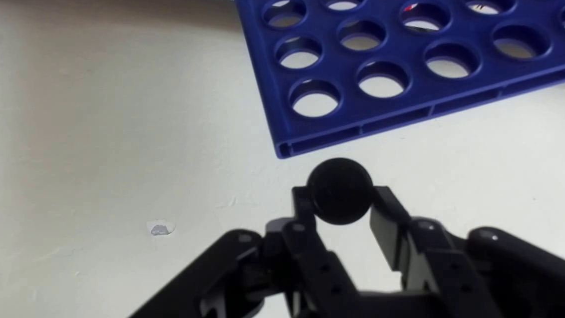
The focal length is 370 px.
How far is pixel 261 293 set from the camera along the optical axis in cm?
12.0

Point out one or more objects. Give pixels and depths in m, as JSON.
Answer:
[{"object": "gameboard", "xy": [399, 46], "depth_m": 0.191}, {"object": "black chip", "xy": [340, 188], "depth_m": 0.165}]

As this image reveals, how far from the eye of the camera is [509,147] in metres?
0.514

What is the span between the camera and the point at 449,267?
97mm

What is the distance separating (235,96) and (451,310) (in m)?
0.310

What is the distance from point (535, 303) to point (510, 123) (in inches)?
20.45

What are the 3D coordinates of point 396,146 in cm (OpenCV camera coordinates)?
(13.9, -1.5, 45.1)

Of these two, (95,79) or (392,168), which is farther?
(392,168)

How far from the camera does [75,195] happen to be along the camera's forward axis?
0.871ft

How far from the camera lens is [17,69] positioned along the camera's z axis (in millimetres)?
302

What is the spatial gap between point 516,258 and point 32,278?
26.2cm

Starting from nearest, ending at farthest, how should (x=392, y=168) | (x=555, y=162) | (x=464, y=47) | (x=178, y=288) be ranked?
(x=178, y=288), (x=464, y=47), (x=392, y=168), (x=555, y=162)

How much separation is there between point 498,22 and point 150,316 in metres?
0.205

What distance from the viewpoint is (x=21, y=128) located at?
0.913 ft

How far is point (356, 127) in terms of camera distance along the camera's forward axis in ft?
0.588

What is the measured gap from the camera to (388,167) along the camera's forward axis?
0.430m

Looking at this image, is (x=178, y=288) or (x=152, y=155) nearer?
(x=178, y=288)

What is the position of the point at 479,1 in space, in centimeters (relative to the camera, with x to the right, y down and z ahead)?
(10.8, -8.6, 20.4)
